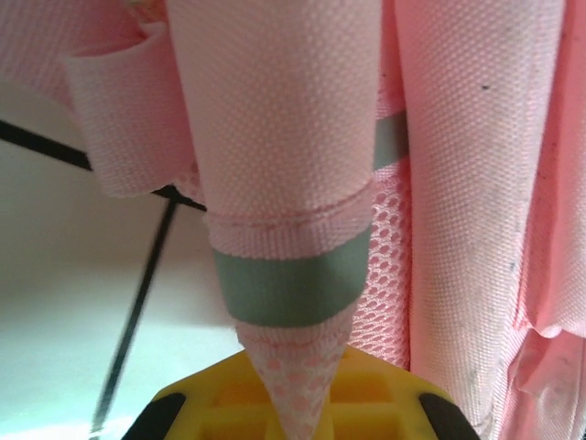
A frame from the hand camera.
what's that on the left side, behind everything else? it's a pale tiled surface with dark lines between the tiles.
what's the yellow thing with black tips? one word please gripper
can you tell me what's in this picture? a close-up of pink fabric with mesh and grey stripes in front of a yellow gripper, with pale tiles and dark lines behind it.
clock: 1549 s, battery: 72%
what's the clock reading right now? 1549 s
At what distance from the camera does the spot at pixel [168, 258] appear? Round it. 4 in
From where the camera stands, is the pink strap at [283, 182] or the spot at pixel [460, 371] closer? The pink strap at [283, 182]
